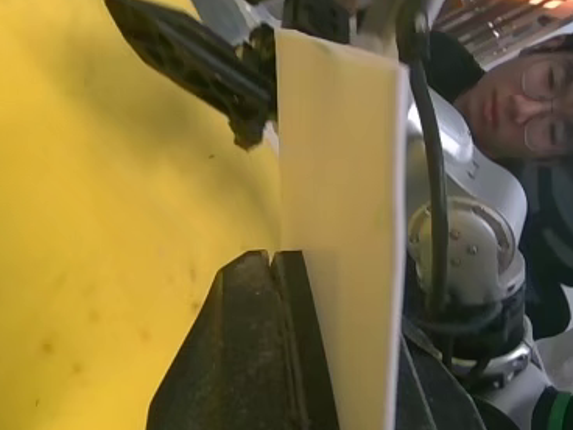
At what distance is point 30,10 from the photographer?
0.26 meters

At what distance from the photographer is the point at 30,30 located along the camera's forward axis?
252 millimetres

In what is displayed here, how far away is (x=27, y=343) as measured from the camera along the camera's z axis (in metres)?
0.18

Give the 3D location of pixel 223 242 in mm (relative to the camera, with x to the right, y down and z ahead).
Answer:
(-34, 15, 329)

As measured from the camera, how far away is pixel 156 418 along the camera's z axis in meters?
0.06

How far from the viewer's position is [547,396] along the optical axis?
0.37 m

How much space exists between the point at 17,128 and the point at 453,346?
262 mm

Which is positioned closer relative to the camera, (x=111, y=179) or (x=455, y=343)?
(x=111, y=179)

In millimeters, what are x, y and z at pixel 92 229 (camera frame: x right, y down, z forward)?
(-76, 6, 234)

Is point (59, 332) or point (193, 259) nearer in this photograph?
point (59, 332)

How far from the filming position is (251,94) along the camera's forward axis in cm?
25.7

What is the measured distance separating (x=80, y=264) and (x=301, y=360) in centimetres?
17.3

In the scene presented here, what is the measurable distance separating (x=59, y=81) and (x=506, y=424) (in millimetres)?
305

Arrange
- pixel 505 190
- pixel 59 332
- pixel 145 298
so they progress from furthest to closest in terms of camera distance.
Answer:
pixel 505 190 > pixel 145 298 > pixel 59 332

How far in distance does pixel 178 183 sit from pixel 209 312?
246mm

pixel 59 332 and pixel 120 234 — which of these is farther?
pixel 120 234

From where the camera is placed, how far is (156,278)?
0.26 meters

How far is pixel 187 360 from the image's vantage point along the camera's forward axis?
2.57 inches

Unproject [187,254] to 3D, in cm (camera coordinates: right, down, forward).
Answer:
(-4.8, 1.9, 29.1)

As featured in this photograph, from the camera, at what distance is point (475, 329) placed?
352mm

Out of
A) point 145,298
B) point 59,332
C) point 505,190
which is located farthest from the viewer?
point 505,190

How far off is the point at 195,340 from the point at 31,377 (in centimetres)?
13.3

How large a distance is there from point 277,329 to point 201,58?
19.7cm
